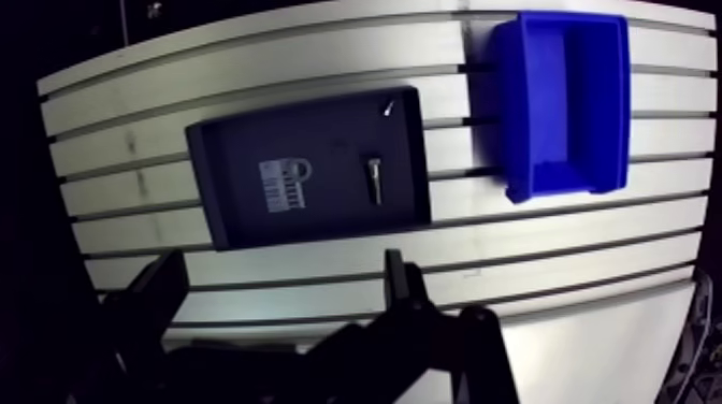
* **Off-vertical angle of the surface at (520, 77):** 1 deg
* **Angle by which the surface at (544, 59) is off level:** 1 deg
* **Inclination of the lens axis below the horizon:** 71 deg
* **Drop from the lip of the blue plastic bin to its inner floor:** 7 cm
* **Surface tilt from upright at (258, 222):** 89 deg
